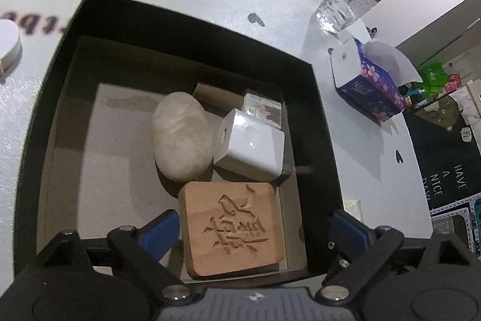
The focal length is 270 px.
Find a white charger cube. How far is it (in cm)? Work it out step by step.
Location: (251, 149)
Edge pixels: (241, 175), (261, 121)
Size in the image = sqrt((261 - 241)**2 + (175 - 121)**2) = 58 px
Physical size ~ 4.8 cm
Depth = focal length * physical size / size in the image = 270 * 4.8 / 58 = 22.3 cm
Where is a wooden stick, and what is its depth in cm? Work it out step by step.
Location: (213, 95)
Edge pixels: (194, 88), (242, 107)
Size in the image = sqrt((242 - 194)**2 + (107 - 88)**2) = 52 px
Physical size ~ 4.4 cm
Depth = focal length * physical size / size in the image = 270 * 4.4 / 52 = 22.8 cm
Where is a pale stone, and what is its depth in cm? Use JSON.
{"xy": [181, 140], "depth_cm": 17.4}
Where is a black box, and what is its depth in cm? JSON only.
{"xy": [80, 18], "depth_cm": 13.2}
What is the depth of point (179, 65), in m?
0.211
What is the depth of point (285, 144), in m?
0.235
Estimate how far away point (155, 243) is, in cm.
11.1
